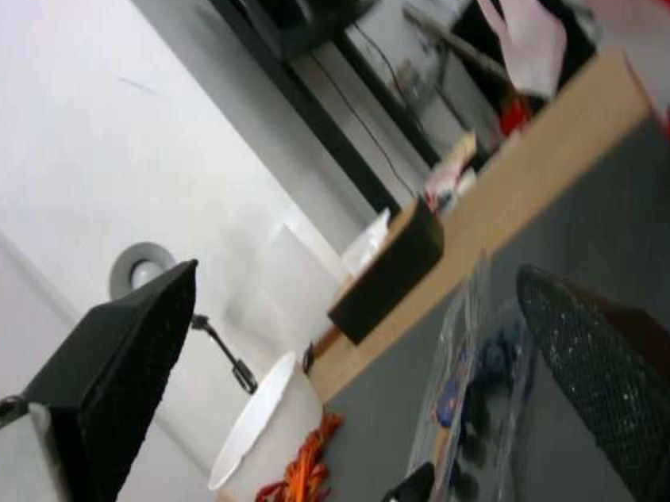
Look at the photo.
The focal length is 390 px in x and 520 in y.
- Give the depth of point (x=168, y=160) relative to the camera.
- about 37.1 in
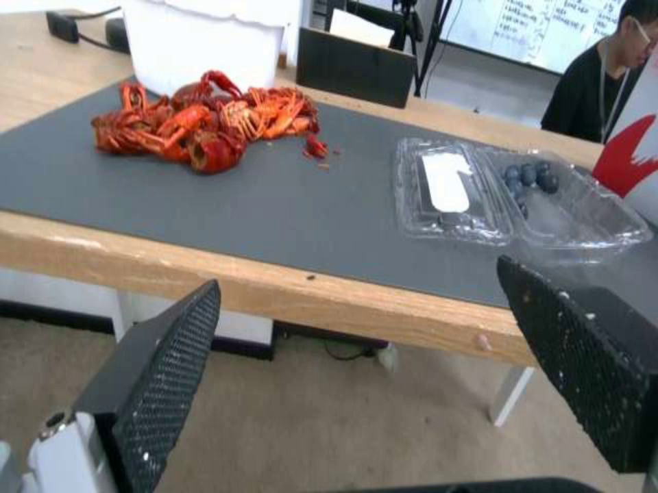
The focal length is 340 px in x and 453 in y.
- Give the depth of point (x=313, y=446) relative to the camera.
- about 38.9 in
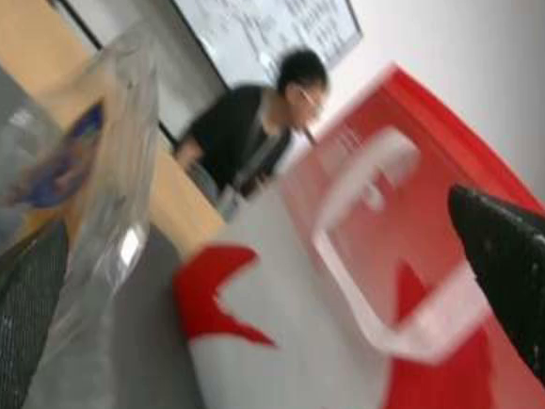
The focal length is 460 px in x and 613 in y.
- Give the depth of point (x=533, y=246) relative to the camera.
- about 3.8 in
